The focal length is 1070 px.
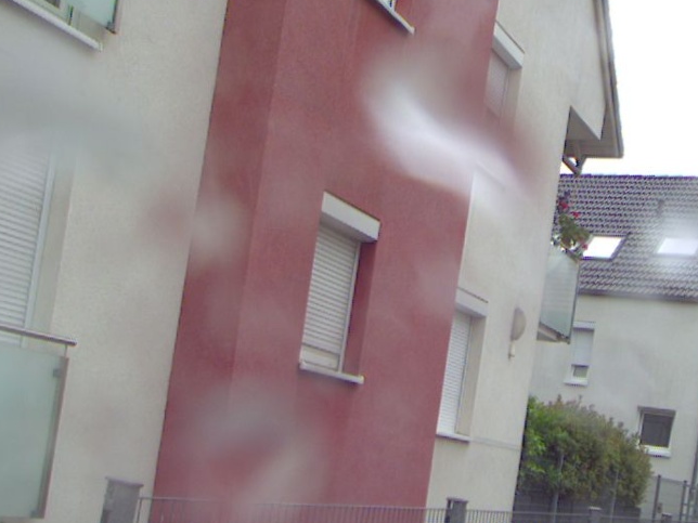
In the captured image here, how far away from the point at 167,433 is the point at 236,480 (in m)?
0.57

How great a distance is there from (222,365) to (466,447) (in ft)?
17.1

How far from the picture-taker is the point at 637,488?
733 inches

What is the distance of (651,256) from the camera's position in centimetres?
2718

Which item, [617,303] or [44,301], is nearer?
[44,301]

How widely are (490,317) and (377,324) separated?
358cm

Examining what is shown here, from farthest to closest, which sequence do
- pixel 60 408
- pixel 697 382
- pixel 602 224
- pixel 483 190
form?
1. pixel 602 224
2. pixel 697 382
3. pixel 483 190
4. pixel 60 408

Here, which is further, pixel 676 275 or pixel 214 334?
pixel 676 275

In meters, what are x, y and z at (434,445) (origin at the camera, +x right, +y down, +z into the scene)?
(0.80, 1.66, 9.88)

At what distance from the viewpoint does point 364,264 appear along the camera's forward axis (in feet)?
28.8

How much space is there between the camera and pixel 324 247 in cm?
838

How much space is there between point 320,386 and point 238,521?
51.1 inches

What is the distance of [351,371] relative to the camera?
8629 mm

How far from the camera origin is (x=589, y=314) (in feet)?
86.2

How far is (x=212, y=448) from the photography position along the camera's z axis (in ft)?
23.3

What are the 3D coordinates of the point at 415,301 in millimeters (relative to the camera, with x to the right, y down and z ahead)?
(586, 335, 9367)

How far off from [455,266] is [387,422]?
174 cm

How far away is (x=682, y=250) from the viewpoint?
99.5 ft

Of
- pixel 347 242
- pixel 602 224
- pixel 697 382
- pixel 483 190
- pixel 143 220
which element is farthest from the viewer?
pixel 602 224

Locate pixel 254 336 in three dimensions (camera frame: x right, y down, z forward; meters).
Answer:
(-0.65, 0.49, 7.36)

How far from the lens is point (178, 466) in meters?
7.24

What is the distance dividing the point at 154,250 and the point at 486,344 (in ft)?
18.6

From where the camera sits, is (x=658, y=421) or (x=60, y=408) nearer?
(x=60, y=408)
